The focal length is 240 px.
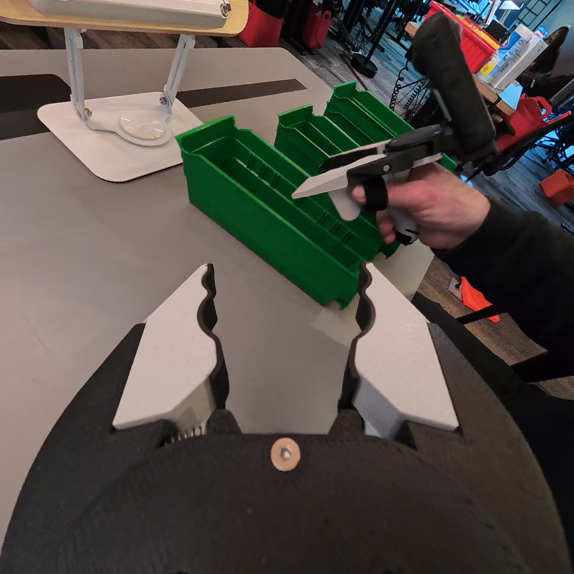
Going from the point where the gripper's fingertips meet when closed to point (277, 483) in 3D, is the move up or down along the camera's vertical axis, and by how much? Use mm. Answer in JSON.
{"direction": "down", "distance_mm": 52}

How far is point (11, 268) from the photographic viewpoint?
0.828 ft

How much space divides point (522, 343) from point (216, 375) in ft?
7.83

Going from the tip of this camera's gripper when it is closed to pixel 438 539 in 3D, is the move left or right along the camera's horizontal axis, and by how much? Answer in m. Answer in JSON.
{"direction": "right", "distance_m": 0.024}

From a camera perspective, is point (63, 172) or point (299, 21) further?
point (299, 21)

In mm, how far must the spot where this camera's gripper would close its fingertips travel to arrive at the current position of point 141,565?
131

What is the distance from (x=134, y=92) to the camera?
438 millimetres

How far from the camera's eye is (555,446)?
1.051ft

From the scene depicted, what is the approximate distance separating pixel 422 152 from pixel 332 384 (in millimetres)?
281

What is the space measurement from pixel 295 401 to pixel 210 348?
25.2 centimetres

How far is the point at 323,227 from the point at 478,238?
0.19m

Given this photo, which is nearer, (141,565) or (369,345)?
(141,565)

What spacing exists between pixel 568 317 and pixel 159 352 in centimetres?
39.8

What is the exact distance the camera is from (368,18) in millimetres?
3504

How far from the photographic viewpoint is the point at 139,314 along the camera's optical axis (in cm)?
27.7

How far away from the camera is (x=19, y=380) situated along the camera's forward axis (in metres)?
0.22

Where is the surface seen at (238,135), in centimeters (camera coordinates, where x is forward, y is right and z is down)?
(34.6, -7.0, -21.8)

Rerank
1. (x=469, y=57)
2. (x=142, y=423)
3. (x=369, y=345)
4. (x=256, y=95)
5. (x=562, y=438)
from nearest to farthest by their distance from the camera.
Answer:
1. (x=142, y=423)
2. (x=369, y=345)
3. (x=562, y=438)
4. (x=256, y=95)
5. (x=469, y=57)

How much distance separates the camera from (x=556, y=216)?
334.3 centimetres

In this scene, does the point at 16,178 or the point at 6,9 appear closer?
the point at 6,9

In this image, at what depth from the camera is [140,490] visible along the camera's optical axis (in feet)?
0.14

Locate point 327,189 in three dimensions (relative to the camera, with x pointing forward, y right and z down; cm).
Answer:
(25.6, 4.3, -10.3)

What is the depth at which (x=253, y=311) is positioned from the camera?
0.33 meters

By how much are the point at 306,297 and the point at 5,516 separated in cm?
34.5

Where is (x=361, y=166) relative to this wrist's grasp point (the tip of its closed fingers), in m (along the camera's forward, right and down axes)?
(0.082, 0.072, -0.101)

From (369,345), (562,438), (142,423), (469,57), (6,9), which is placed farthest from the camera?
(469,57)

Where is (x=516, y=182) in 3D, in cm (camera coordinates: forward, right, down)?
(338.6, 322.2, -147.3)
